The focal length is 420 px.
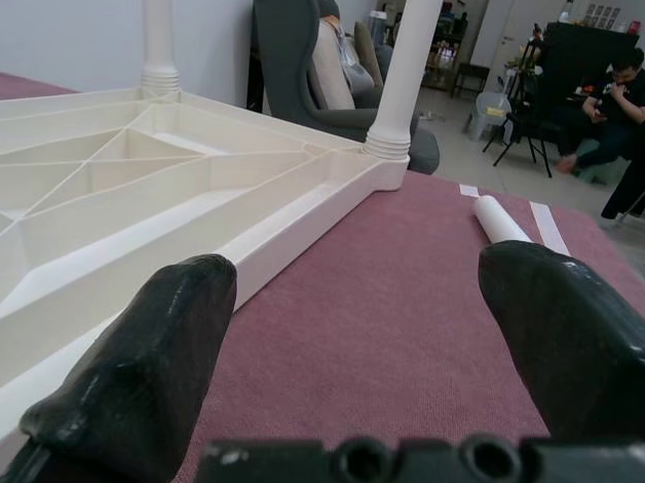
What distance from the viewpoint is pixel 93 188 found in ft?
0.984

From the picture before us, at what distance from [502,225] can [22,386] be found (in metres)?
0.353

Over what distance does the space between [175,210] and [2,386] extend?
16.0cm

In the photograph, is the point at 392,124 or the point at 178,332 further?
the point at 392,124

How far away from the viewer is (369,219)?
1.322 ft

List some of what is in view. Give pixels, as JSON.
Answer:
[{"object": "seated person", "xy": [609, 109]}]

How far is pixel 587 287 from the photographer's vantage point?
0.234 feet

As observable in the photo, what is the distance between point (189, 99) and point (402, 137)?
0.280 metres

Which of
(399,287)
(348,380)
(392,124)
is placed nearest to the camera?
(348,380)

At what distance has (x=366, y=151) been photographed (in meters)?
0.446

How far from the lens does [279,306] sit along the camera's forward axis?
264 mm

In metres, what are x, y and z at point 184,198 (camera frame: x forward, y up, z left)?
(0.314, 0.033, 0.105)

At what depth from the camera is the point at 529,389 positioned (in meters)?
0.083

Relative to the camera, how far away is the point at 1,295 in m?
0.216

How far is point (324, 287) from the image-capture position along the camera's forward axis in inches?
11.34

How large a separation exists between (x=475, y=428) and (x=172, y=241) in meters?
0.178

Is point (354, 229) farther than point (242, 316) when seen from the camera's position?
Yes

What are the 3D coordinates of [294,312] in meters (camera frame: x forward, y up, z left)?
(0.261, -0.044, 0.018)
